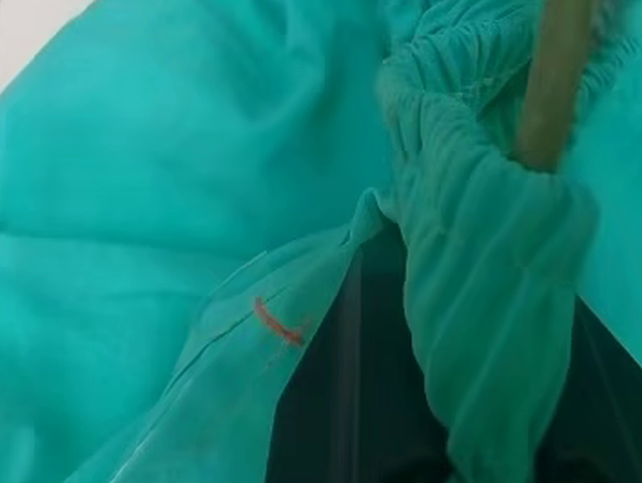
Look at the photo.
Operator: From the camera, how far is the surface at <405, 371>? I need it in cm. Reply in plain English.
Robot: The surface at <405, 371> sits 6.3 centimeters from the camera.
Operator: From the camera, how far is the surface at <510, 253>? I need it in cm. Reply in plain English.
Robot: The surface at <510, 253> sits 6.1 centimeters from the camera.
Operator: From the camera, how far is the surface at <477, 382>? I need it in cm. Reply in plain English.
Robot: The surface at <477, 382> sits 6.1 centimeters from the camera.
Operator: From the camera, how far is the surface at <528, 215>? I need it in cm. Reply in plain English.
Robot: The surface at <528, 215> sits 6.1 centimeters from the camera.
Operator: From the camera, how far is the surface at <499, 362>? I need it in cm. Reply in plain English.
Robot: The surface at <499, 362> sits 6.1 centimeters from the camera.
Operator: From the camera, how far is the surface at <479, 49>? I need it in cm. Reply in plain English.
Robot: The surface at <479, 49> sits 8.8 centimeters from the camera.
